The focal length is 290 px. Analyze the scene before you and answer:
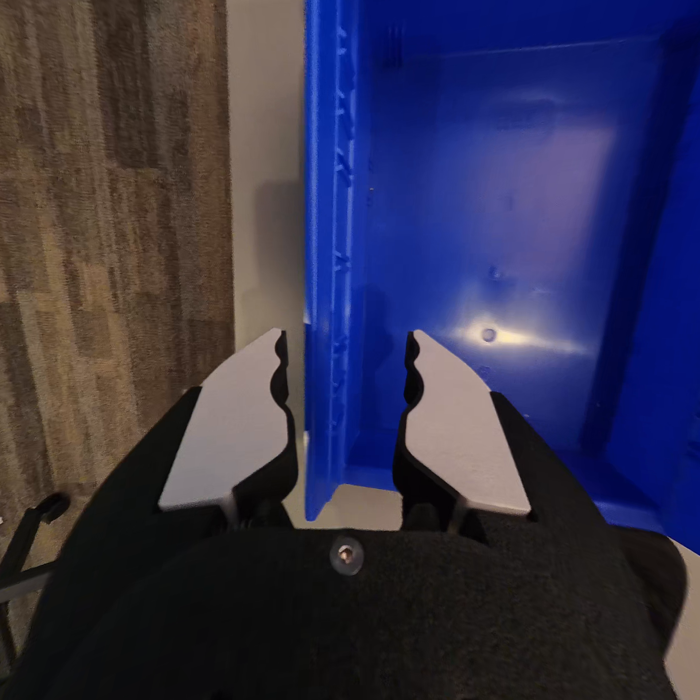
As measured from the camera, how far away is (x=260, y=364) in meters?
0.10

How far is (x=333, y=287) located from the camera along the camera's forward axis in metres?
0.15

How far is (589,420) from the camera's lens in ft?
0.71

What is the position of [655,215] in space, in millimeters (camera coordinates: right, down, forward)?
(191, -84, 184)

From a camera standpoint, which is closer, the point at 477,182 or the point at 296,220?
the point at 477,182

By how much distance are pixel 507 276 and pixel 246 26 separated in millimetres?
249

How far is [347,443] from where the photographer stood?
0.21m

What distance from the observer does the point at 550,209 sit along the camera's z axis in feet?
0.64

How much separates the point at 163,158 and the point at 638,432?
1.32m

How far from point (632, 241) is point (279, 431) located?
247 millimetres

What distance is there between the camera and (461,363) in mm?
105

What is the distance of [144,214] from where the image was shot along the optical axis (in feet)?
3.36

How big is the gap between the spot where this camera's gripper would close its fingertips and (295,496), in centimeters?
20.5

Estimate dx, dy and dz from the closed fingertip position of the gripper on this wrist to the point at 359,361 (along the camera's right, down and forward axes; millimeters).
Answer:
(8, 16, 79)

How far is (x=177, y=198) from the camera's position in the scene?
3.252 feet

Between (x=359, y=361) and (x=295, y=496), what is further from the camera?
(x=295, y=496)

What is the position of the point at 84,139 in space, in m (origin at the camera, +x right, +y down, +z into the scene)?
(-0.913, -0.721, 1.008)

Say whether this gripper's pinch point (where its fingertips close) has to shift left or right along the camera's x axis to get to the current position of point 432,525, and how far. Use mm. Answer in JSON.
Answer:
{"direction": "right", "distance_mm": 17}

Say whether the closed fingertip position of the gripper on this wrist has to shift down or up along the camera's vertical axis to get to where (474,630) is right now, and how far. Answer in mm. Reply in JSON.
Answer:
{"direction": "down", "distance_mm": 48}

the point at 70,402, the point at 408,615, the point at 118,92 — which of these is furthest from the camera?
the point at 70,402

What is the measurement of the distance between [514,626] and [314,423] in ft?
0.38

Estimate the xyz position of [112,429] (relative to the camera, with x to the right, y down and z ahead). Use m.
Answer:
(-1.015, 0.339, 1.255)

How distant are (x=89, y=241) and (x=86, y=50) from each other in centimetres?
59.4

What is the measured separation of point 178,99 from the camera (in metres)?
0.92

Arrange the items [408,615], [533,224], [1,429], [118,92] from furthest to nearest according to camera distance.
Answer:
[1,429]
[118,92]
[533,224]
[408,615]

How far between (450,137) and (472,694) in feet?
0.81

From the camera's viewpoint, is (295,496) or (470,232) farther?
(295,496)
